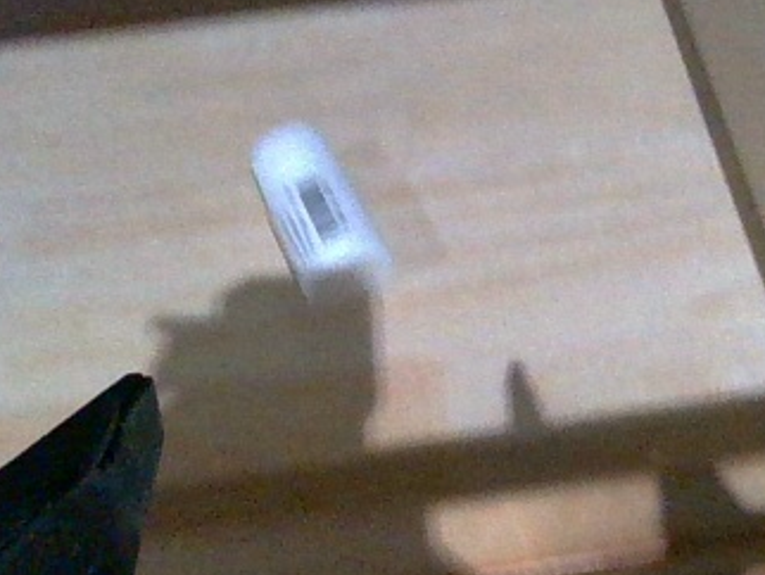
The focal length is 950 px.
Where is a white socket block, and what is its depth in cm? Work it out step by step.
Location: (324, 229)
Opposite edges: (274, 130), (356, 294)
Apparent size = √((356 − 274)² + (294 − 130)²) = 183 px
Actual size ≈ 6.2 cm
Distance = focal length × actual size / apparent size = 950 × 6.2 / 183 = 32.2 cm
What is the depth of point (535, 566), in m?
0.16
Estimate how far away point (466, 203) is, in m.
0.34
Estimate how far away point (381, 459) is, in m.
0.29
